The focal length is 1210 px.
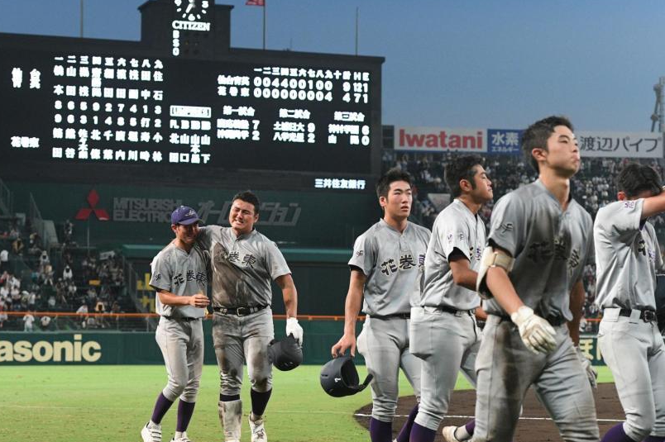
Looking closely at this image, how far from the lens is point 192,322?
37.0ft

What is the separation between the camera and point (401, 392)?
21.0 m

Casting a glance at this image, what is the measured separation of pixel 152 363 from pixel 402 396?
1182 cm

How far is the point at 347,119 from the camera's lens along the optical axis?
39.2 meters

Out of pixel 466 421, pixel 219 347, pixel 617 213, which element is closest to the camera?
pixel 617 213

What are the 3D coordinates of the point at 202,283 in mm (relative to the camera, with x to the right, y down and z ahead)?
(-1221, 589, 11409)

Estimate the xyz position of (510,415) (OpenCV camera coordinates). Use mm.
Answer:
(881, 961, 5998)

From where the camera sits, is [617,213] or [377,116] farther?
[377,116]

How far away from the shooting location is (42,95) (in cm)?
3672

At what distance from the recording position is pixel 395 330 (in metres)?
9.20

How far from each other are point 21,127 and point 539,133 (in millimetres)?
32766

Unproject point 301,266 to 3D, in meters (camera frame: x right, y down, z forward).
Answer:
(-1.04, 1.52, 40.62)

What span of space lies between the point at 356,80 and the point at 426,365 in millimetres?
31394

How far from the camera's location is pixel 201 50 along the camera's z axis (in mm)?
38188

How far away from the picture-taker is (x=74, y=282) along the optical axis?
37859 millimetres

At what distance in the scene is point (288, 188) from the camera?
39235mm

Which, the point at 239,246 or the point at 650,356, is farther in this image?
the point at 239,246

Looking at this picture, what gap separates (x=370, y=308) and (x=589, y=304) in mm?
32783

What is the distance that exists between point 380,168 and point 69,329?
15721mm

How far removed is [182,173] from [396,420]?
24183mm

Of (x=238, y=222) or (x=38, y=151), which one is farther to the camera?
(x=38, y=151)

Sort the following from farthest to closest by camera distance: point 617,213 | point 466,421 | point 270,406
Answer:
point 270,406
point 466,421
point 617,213

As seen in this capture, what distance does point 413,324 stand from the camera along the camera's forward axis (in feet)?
28.1
